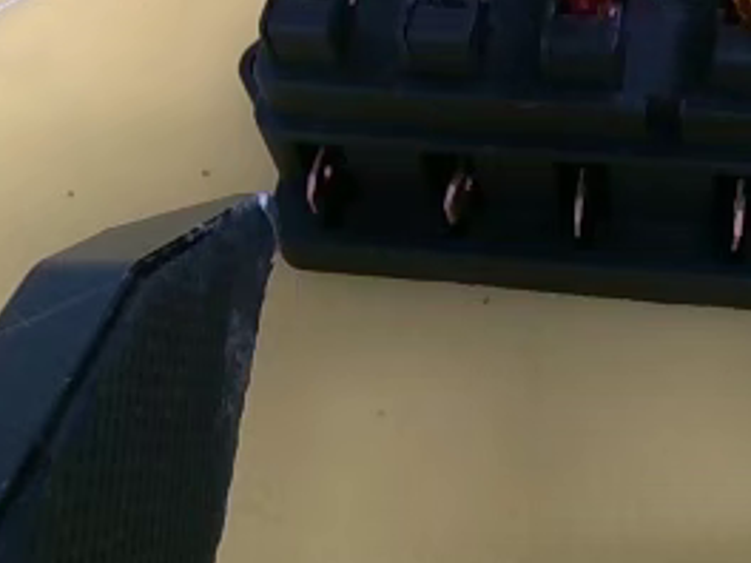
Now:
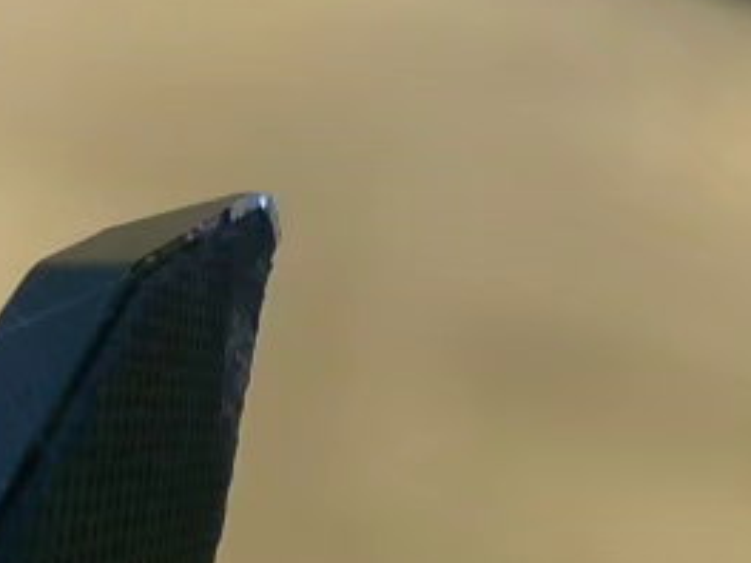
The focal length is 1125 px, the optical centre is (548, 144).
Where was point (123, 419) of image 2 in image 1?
on the gripper
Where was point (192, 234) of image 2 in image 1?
on the gripper
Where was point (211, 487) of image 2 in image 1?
on the gripper
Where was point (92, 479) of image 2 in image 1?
on the gripper
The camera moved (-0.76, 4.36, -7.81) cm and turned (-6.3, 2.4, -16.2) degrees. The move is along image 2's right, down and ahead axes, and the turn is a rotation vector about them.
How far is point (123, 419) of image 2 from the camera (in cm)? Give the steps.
Same point in image 1: it moves with the camera, so can't triangulate
Depth ≈ 7.0 cm
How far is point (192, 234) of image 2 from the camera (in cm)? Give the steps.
Same point in image 1: it moves with the camera, so can't triangulate
Depth ≈ 8.4 cm
